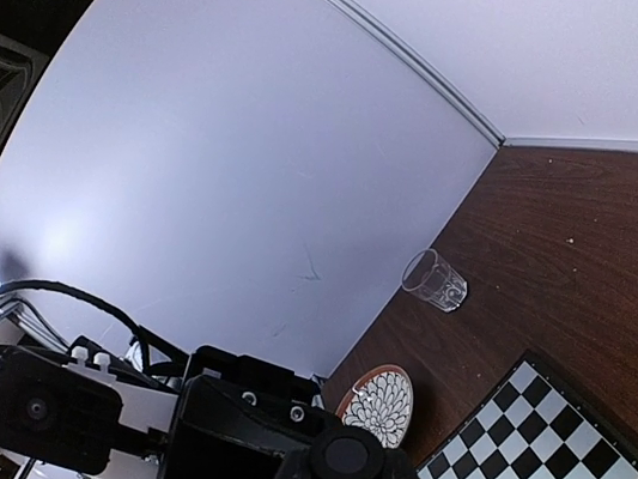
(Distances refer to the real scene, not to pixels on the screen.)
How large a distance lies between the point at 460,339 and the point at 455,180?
43.4 cm

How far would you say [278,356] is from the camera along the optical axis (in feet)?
3.039

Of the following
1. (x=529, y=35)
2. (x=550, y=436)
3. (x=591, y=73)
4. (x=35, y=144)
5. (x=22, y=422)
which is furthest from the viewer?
(x=35, y=144)

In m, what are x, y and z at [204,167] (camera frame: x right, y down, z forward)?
(-0.239, -0.150, 0.814)

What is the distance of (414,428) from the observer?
56.1cm

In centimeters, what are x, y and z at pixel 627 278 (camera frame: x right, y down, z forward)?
(36.9, 4.4, 38.7)

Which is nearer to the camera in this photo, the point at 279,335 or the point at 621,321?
the point at 621,321

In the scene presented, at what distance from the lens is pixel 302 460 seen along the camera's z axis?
0.083 metres

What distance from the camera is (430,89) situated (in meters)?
0.856

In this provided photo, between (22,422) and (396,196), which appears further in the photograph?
(396,196)

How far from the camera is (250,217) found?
0.851 metres

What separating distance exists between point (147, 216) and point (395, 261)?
0.559m

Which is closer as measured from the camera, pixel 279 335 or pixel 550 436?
pixel 550 436

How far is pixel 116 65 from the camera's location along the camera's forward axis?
28.98 inches

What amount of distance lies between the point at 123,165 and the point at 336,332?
0.607 metres

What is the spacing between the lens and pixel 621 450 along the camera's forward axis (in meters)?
0.267

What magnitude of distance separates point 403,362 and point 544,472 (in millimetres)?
378

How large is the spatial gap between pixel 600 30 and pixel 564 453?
49.9 cm

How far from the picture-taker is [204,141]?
80.3 centimetres

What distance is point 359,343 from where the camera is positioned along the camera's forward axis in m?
0.866

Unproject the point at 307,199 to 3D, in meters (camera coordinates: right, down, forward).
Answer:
(-0.026, -0.085, 0.863)

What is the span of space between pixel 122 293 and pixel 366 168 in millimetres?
611

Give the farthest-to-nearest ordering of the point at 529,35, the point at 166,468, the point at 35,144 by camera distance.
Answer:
1. the point at 35,144
2. the point at 529,35
3. the point at 166,468
